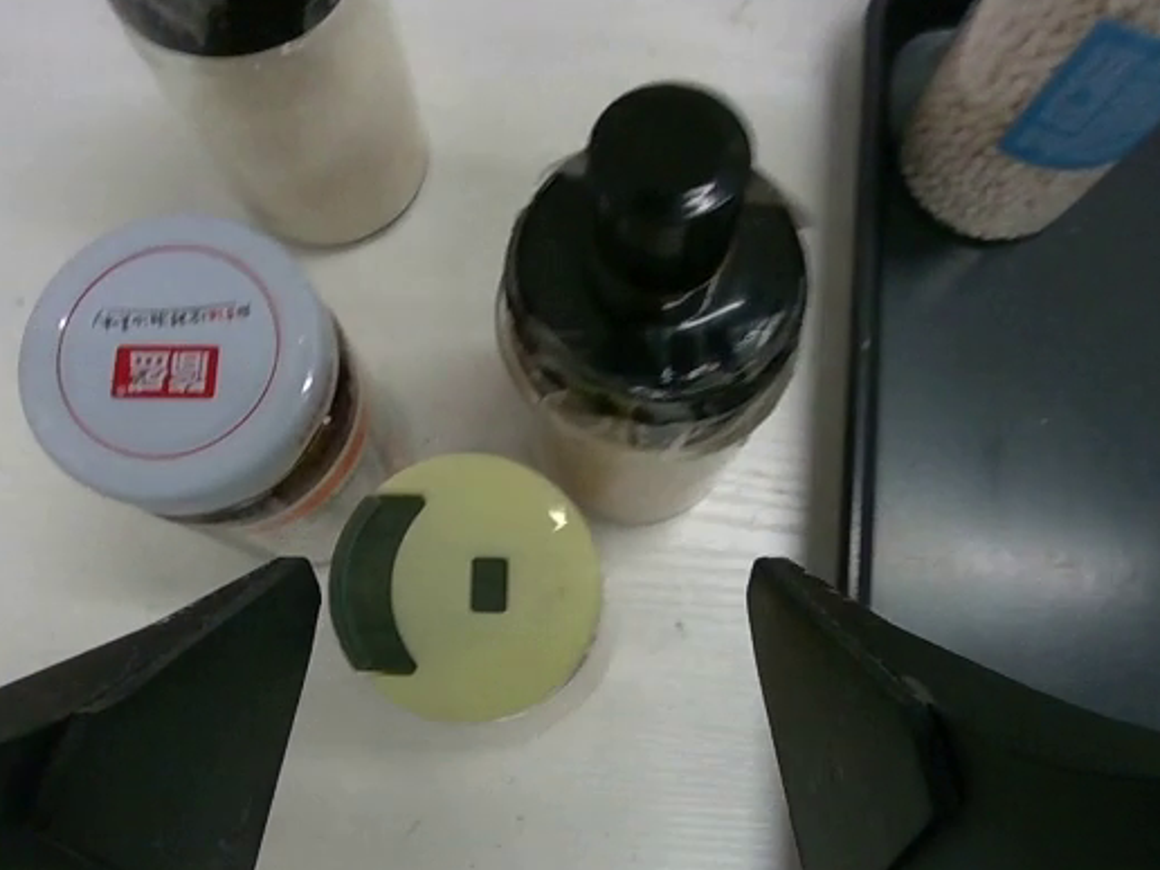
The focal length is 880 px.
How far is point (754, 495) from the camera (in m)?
0.264
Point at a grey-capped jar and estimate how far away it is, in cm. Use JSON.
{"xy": [183, 340], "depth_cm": 17.4}
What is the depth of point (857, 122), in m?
0.291
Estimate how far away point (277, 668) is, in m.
0.131
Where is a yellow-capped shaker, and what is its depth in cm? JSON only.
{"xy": [466, 583], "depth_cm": 15.1}
